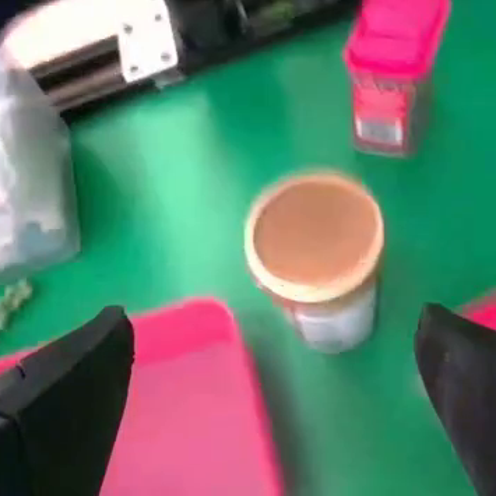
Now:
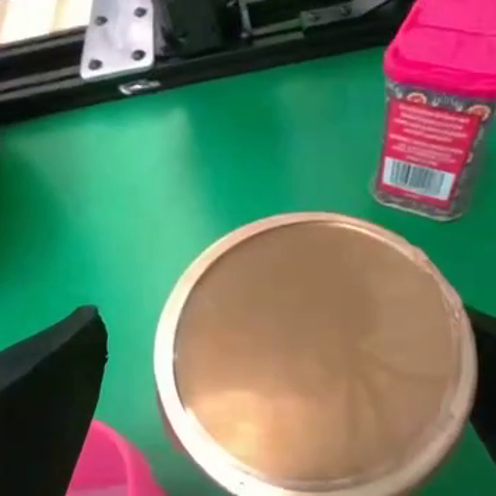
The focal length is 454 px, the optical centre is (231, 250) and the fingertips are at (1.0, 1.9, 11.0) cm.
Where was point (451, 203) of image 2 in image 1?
[405, 146]
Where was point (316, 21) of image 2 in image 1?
[298, 12]
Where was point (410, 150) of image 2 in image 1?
[371, 115]
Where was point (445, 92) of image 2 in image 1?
[385, 79]
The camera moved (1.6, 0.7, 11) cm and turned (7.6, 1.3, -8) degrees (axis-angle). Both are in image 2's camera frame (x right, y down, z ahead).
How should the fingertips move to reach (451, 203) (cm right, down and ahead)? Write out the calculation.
Same point in image 1: (405, 146)
Lens distortion: small
Without the rotation = (405, 146) rotated by (-7.6, -1.3, 8) degrees = (399, 232)
Shift in x = 399 - 451 = -52 px
Pixels from centre = 399 - 231 = 168 px
Depth = (focal length * move right - pixels from centre * move ahead) / shift = (454 * 1.6 - 168 * 11) / (-52) = (726.4 - 1848) / (-52) = -1121.6 / (-52) = 21.6 cm
Right of the camera = (x - centre x) * depth / focal length = (451 - 231) * 21.6 / 454 = 10.5 cm
Down from the camera = (y - centre y) * depth / focal length = (203 - 250) * 21.6 / 454 = -2.2 cm
Offset = (right, down, depth) - fingertips = (10.5, -2.2, 21.6) - (1.0, 1.9, 11.0) = (9.5, -4.1, 10.6) cm
Would the fingertips close on that exact spot? no
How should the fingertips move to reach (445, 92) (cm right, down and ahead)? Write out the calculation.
Same point in image 1: (385, 79)
Lens distortion: small
Without the rotation = (385, 79) rotated by (-7.6, -1.3, 8) degrees = (385, 167)
Shift in y = 167 - 92 = 75 px
Pixels from centre = 167 - 250 = -83 px
Depth = (focal length * move down - pixels from centre * move ahead) / shift = (454 * 0.7 - (-83) * 11) / 75 = (317.8 - (-913)) / 75 = 1230.8 / 75 = 16.4 cm
Right of the camera = (x - centre x) * depth / focal length = (445 - 231) * 16.4 / 454 = 7.7 cm
Down from the camera = (y - centre y) * depth / focal length = (92 - 250) * 16.4 / 454 = -5.7 cm
Offset = (right, down, depth) - fingertips = (7.7, -5.7, 16.4) - (1.0, 1.9, 11.0) = (6.7, -7.6, 5.4) cm
Would the fingertips close on that exact spot? no
